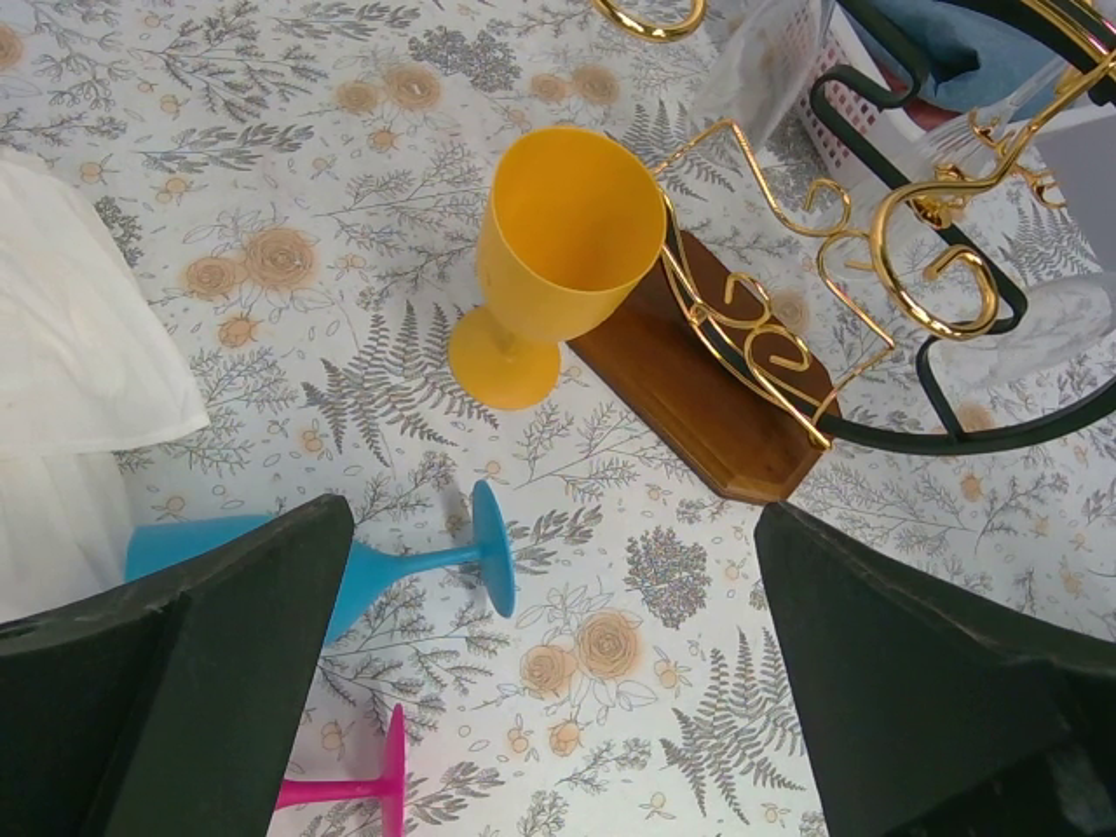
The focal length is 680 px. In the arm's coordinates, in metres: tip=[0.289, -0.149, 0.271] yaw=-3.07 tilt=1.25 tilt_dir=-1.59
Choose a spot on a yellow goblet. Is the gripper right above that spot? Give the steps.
Yellow goblet: pixel (576, 217)
Spot straight below the gripper: (421, 614)
Offset right in the picture ~ 0.047 m
Offset up in the picture ~ 0.177 m
Picture right, in the arm's axes = (cos(yaw), sin(yaw)) = (cos(-3.07), sin(-3.07)) = (-0.997, -0.072)
Picture up, in the arm's axes = (-sin(yaw), cos(yaw)) = (0.072, -0.997)
Move = offset right * picture right + offset up * picture up = 0.047 * (-0.997, -0.072) + 0.177 * (0.072, -0.997) = (-0.034, -0.180) m
Target = tip + move = (0.289, -0.149) + (-0.034, -0.180) = (0.255, -0.329) m
Length of the move = sqrt((-0.034)**2 + (-0.180)**2) = 0.183 m
Lined up (within 0.02 m)? 0.183 >= 0.02, so no
